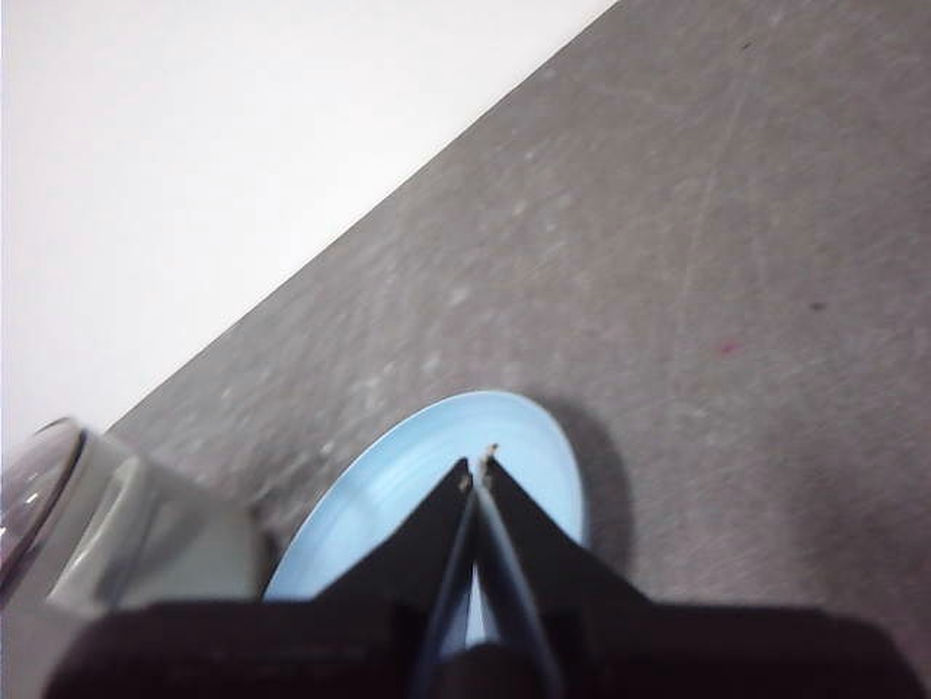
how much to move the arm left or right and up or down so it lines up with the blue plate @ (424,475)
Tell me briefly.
About 28 millimeters to the left and 121 millimeters down.
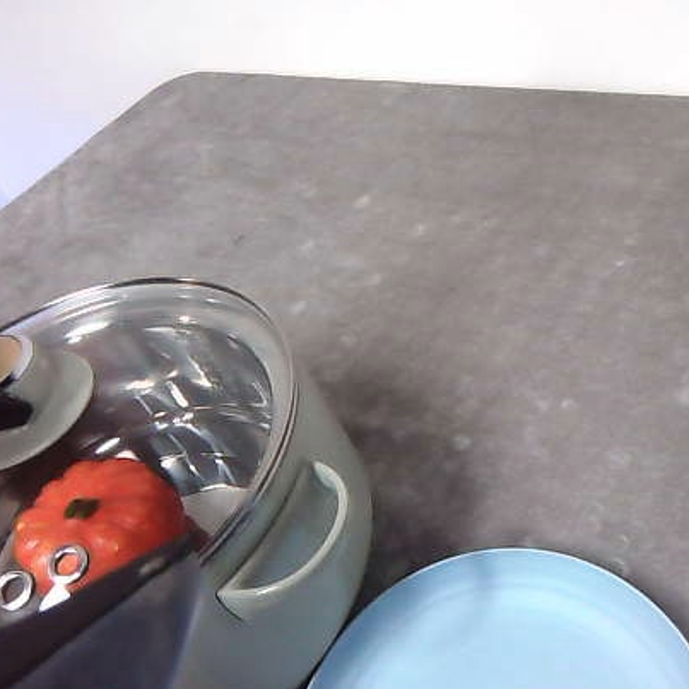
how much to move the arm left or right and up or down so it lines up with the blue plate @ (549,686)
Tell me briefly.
About 45 millimeters to the right and 192 millimeters down.
